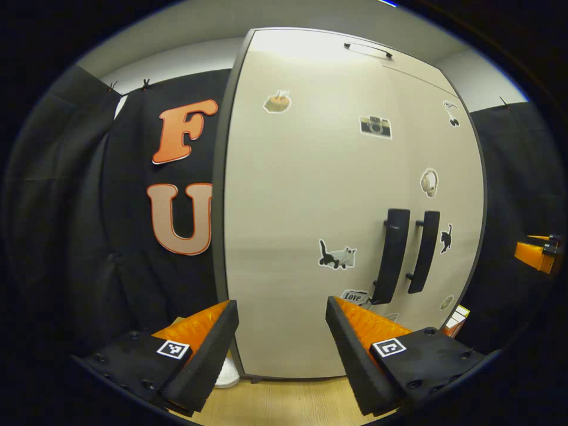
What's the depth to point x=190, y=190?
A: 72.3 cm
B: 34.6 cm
A
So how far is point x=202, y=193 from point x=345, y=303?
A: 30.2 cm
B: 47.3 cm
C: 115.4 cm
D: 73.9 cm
D
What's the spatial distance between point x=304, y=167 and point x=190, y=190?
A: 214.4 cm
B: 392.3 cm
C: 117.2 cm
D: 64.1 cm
D
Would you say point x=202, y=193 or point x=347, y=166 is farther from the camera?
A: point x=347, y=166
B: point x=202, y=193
B
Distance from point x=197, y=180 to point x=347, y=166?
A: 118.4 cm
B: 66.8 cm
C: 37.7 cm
B
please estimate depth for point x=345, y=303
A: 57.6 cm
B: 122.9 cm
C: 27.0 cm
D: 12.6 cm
D
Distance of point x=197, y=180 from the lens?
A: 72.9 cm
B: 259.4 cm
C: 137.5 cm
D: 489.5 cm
A
